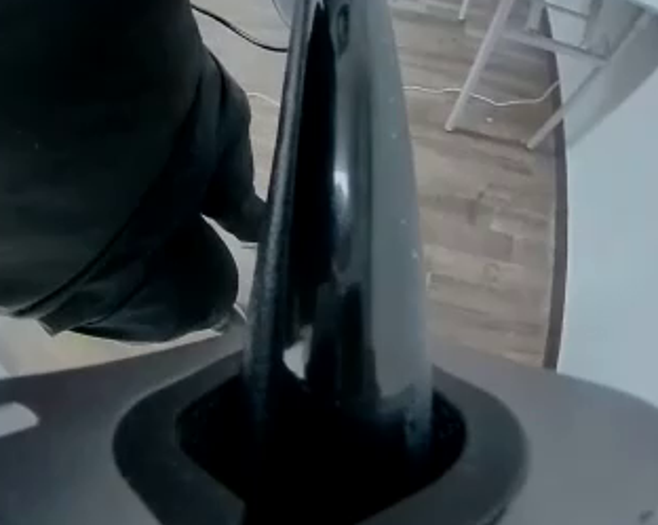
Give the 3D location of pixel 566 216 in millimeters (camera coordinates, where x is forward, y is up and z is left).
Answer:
(973, 118, -837)

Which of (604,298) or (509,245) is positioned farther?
(509,245)

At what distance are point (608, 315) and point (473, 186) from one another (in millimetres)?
617

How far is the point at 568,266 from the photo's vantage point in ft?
3.052

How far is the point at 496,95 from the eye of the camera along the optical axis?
3.734 feet

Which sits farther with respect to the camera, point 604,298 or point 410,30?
point 410,30

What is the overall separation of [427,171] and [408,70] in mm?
506

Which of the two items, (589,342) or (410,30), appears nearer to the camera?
(589,342)

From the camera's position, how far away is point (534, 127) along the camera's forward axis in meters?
1.099

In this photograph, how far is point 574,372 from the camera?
0.812 metres

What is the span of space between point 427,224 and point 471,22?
1126 millimetres

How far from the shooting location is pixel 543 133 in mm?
987

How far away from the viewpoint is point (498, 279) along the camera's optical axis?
1038mm

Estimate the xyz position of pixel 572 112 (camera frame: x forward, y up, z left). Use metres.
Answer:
(0.952, 0.517, -0.954)

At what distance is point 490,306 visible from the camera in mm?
1030

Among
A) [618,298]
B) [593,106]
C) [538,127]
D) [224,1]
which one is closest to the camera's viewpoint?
[618,298]

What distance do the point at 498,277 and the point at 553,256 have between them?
232mm

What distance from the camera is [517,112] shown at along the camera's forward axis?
1.117 m

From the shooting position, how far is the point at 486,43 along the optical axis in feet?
2.242

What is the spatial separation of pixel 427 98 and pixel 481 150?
1.058 feet

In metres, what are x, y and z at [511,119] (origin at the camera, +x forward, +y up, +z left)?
(1.114, 0.556, -0.769)

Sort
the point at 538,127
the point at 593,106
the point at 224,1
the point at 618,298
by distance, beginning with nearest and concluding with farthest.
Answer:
the point at 618,298, the point at 593,106, the point at 538,127, the point at 224,1

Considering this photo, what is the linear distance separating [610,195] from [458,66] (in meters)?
0.857
